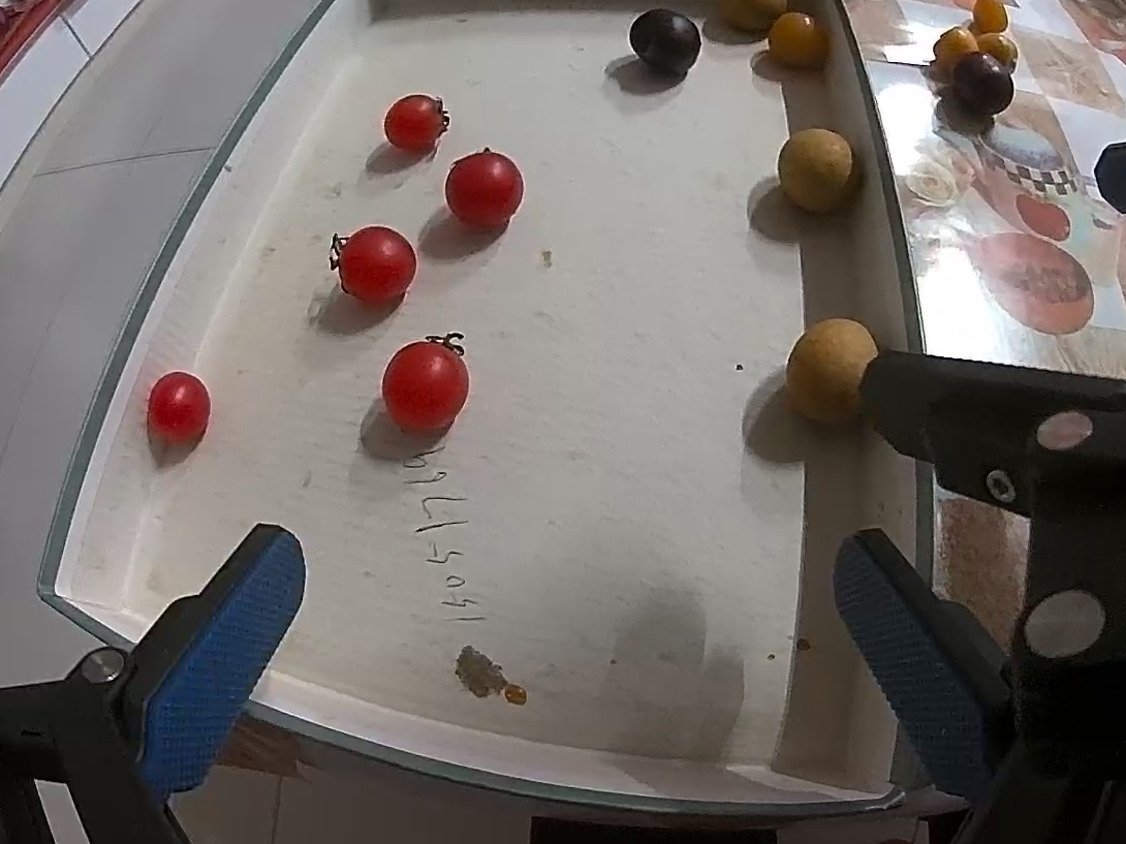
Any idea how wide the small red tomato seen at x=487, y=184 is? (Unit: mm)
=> 23
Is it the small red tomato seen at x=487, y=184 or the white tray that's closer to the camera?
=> white tray
